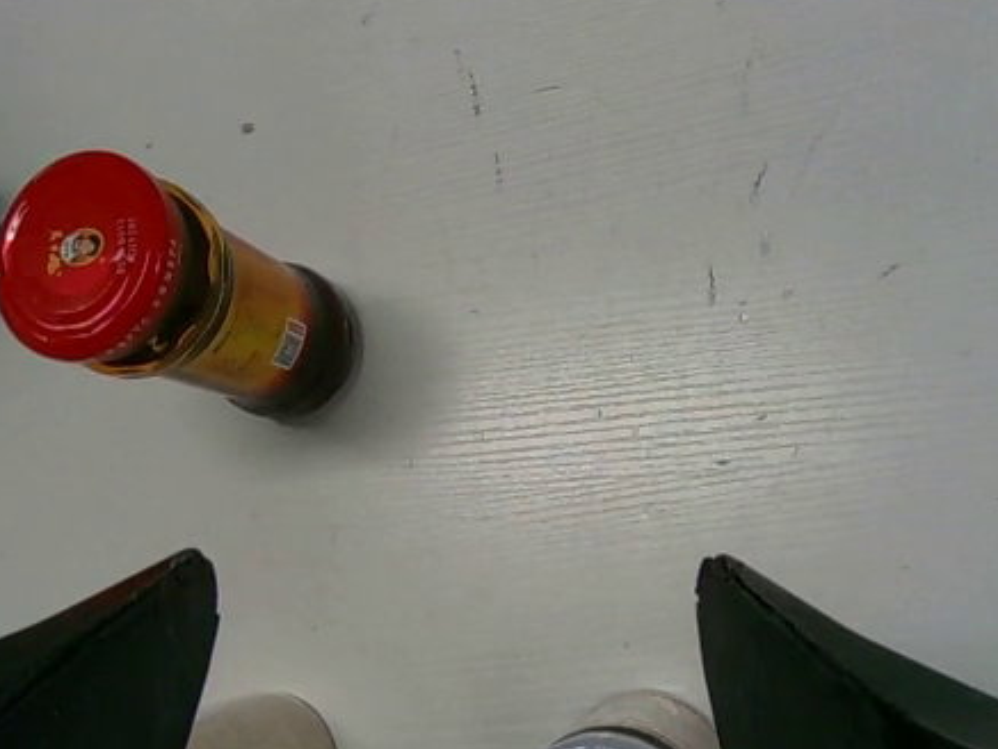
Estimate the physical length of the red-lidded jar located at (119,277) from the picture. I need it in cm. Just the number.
14.0

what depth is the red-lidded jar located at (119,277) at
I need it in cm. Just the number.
26.3

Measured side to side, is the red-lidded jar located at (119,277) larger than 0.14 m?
No.

